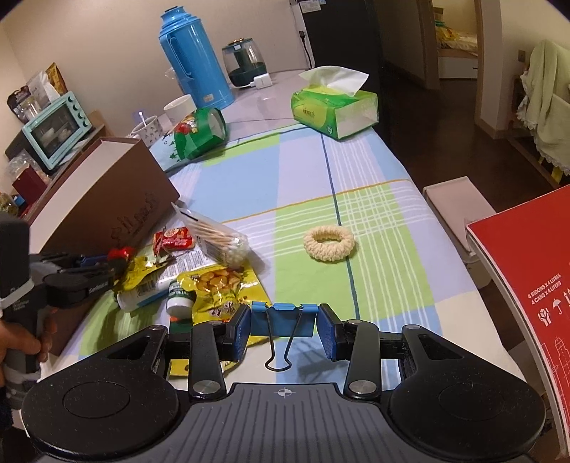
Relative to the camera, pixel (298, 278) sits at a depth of 263 mm.
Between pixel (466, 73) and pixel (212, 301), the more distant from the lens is pixel (466, 73).
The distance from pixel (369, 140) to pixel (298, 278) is 263 mm.
